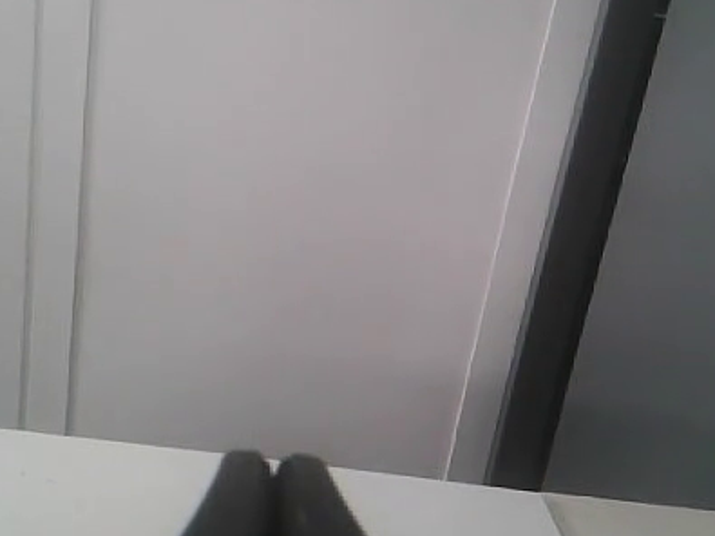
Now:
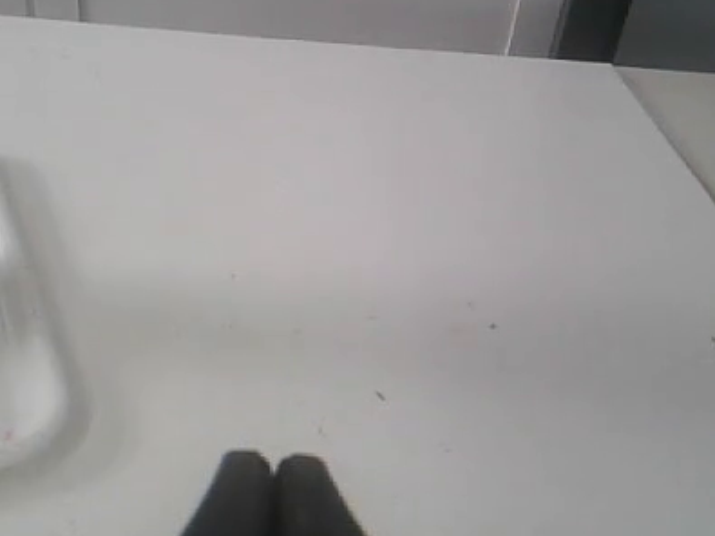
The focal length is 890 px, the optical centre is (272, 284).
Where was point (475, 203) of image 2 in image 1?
out of view
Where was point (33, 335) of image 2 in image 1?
out of view
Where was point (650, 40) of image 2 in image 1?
[584, 419]
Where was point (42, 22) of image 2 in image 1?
[35, 437]
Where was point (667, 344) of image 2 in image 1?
out of view
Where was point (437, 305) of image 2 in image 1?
out of view
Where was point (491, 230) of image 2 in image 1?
out of view
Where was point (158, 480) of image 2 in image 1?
out of view
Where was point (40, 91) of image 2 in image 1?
[27, 527]
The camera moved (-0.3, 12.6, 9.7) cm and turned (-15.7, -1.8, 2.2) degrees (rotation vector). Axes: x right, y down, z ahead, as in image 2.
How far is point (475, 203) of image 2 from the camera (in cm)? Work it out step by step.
Match in image 1: out of view, so can't triangulate
Depth by eye ≈ 51.0 cm
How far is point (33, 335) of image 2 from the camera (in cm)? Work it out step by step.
Match in image 1: out of view, so can't triangulate
Depth by eye ≈ 38.5 cm
